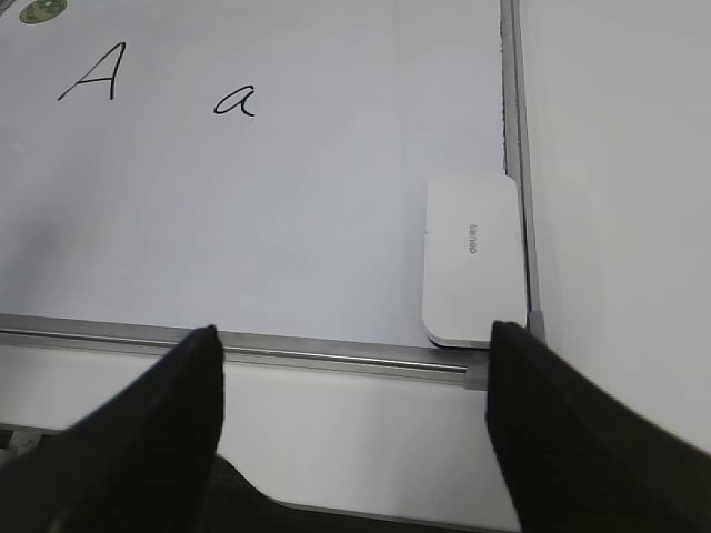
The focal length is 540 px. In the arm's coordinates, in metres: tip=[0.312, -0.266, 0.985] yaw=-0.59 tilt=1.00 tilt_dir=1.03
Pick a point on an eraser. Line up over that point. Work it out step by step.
Eraser: pixel (473, 261)
Spot straight below the gripper: (377, 506)
Gap right in the picture ≈ 0.067 m
Gap up in the picture ≈ 0.135 m
Picture right, in the arm's axes = (cos(yaw), sin(yaw)) = (cos(-0.59), sin(-0.59)) = (0.831, -0.556)
Picture up, in the arm's axes = (-sin(yaw), cos(yaw)) = (0.556, 0.831)
Move = gap right × picture right + gap up × picture up = 0.067 × (0.831, -0.556) + 0.135 × (0.556, 0.831) = (0.131, 0.075) m
Target = tip + move = (0.312, -0.266) + (0.131, 0.075) = (0.443, -0.191) m
Distance to move = √(0.131² + 0.075²) = 0.151 m
Lined up before the move (within 0.02 m)? 0.151 ≥ 0.02, so no
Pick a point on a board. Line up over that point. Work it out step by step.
Board: pixel (278, 221)
Spot straight below the gripper: (377, 506)
Gap right in the picture ≈ -0.071 m
Gap up in the picture ≈ 0.204 m
Picture right, in the arm's axes = (cos(yaw), sin(yaw)) = (cos(-0.59), sin(-0.59)) = (0.831, -0.556)
Picture up, in the arm's axes = (-sin(yaw), cos(yaw)) = (0.556, 0.831)
Move = gap right × picture right + gap up × picture up = -0.071 × (0.831, -0.556) + 0.204 × (0.556, 0.831) = (0.054, 0.209) m
Target = tip + move = (0.312, -0.266) + (0.054, 0.209) = (0.366, -0.057) m
Distance to move = √(0.054² + 0.209²) = 0.216 m
Lined up before the move (within 0.02 m)? 0.216 ≥ 0.02, so no
